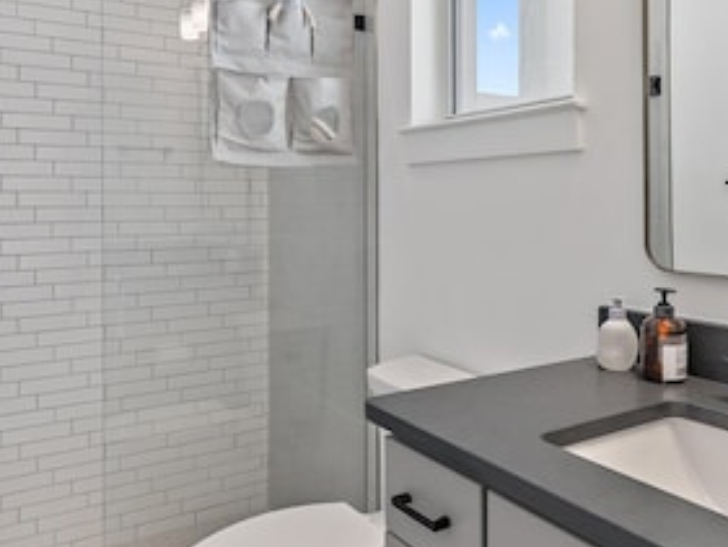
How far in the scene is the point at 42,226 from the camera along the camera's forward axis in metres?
2.69

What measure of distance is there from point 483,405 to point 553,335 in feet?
1.81

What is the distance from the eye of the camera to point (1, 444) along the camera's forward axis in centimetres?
269

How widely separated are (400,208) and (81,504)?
5.34 ft

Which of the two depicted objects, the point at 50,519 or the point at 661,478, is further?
the point at 50,519

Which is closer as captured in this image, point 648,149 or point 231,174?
point 648,149

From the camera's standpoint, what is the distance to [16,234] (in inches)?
104

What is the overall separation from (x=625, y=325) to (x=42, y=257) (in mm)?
2163

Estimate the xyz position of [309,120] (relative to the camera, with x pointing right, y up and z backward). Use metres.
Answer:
(-0.17, 0.51, -2.33)

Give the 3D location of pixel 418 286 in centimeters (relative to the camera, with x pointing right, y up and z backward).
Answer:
(17, -3, -215)

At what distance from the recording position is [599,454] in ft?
3.39

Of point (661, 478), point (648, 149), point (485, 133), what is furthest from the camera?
point (485, 133)

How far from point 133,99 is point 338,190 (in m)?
0.74

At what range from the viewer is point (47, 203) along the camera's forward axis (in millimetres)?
2691

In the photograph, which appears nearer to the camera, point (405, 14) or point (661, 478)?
point (661, 478)

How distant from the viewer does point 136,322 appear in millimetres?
2479

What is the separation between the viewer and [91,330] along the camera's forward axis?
9.17ft

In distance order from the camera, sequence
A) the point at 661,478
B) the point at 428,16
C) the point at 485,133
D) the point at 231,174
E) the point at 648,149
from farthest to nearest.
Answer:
1. the point at 231,174
2. the point at 428,16
3. the point at 485,133
4. the point at 648,149
5. the point at 661,478

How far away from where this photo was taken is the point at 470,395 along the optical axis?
1.16 meters

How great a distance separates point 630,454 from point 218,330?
1798 millimetres

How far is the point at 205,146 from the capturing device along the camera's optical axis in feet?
7.91

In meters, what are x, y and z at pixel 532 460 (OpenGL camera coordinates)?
(0.21, -0.22, -0.88)

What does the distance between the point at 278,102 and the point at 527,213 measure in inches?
39.8
